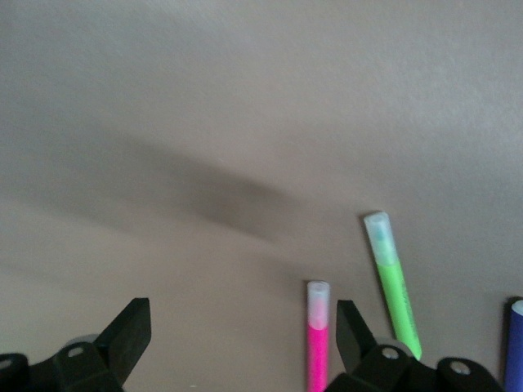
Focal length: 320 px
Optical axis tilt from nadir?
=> 22°
